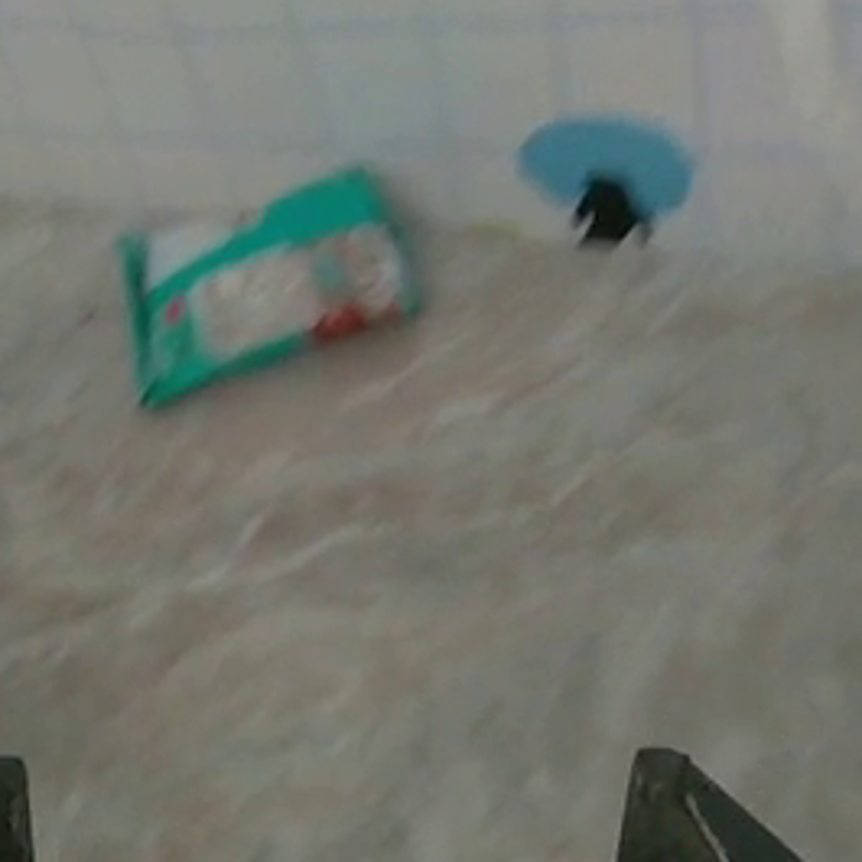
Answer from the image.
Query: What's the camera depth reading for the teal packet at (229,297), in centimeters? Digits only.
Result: 63.2
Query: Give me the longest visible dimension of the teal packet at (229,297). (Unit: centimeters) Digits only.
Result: 14.2
